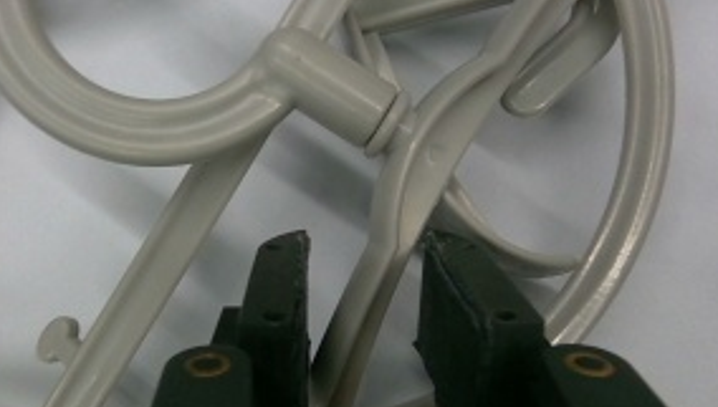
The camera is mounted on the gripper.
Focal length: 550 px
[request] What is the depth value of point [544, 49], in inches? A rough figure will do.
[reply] ~5 inches.
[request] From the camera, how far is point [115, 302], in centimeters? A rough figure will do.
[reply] ~10 centimeters.
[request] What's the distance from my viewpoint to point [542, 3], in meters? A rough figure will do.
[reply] ~0.12 meters.
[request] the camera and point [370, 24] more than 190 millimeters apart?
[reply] Nope.
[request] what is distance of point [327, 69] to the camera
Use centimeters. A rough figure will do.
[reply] ~10 centimeters.
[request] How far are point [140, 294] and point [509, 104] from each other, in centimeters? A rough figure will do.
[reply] ~8 centimeters.
